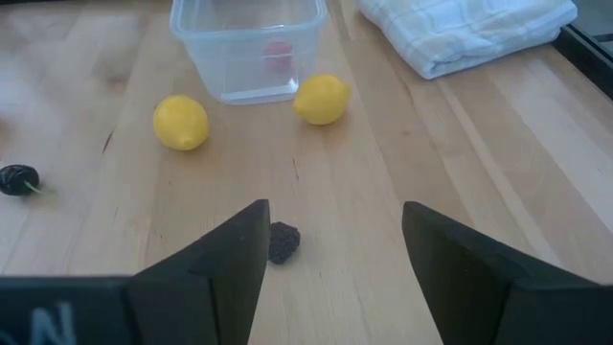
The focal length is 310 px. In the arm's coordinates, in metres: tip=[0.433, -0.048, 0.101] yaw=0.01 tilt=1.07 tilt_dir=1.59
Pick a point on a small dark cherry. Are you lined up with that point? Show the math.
Small dark cherry: pixel (283, 242)
Spot straight below the gripper: (327, 316)
Offset right in the picture ≈ -0.029 m
Offset up in the picture ≈ 0.043 m
Picture right, in the arm's axes = (cos(yaw), sin(yaw)) = (cos(0.01), sin(0.01)) = (1.000, 0.010)
Picture up, in the arm's axes = (-sin(yaw), cos(yaw)) = (-0.010, 1.000)
Move = offset right × picture right + offset up × picture up = -0.029 × (1.000, 0.010) + 0.043 × (-0.010, 1.000) = (-0.029, 0.043) m
New position = tip + move = (0.433, -0.048) + (-0.029, 0.043) = (0.404, -0.005) m
Length of the move = √((-0.029)² + 0.043²) = 0.052 m
Lined up (within 0.02 m)? 0.052 ≥ 0.02, so no
